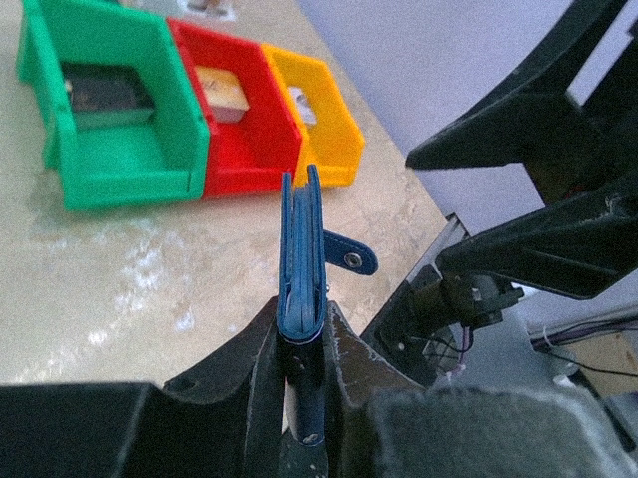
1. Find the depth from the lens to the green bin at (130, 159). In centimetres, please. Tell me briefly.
Looks like 38.3 cm.
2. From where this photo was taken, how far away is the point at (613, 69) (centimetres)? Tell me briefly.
That's 19.5 cm.
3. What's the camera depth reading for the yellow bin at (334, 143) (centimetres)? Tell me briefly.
I'd estimate 56.1 cm.
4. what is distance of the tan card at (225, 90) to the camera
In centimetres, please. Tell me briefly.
Estimated at 46.7 cm.
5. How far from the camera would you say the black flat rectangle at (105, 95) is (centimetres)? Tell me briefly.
Estimated at 36.2 cm.
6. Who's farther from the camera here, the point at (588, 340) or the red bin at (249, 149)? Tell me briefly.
It's the point at (588, 340).
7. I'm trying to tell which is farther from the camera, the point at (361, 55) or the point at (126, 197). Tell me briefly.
The farther one is the point at (361, 55).
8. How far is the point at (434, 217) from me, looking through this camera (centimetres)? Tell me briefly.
Looks like 74.7 cm.
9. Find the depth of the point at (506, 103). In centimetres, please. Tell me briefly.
The camera is 20.6 cm from the point at (506, 103).
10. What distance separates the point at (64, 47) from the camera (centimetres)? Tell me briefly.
The point at (64, 47) sits about 34.5 cm away.
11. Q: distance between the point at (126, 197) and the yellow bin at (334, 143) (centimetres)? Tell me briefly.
About 31.1 cm, straight-line.
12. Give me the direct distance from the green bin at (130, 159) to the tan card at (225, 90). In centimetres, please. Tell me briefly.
Looks like 15.1 cm.
